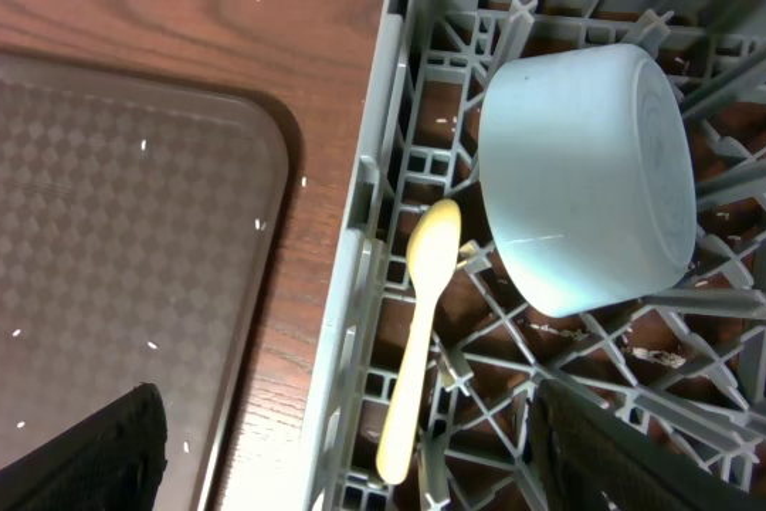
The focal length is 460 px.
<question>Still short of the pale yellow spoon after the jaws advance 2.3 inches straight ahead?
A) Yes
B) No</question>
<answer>A)</answer>
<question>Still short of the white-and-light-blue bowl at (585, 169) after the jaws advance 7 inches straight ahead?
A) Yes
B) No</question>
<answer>B)</answer>
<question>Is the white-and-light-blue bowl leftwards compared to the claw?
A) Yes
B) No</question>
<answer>B)</answer>
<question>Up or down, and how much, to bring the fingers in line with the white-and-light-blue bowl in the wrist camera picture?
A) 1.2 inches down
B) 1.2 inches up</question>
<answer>B)</answer>
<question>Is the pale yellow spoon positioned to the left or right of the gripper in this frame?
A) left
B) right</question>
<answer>B)</answer>
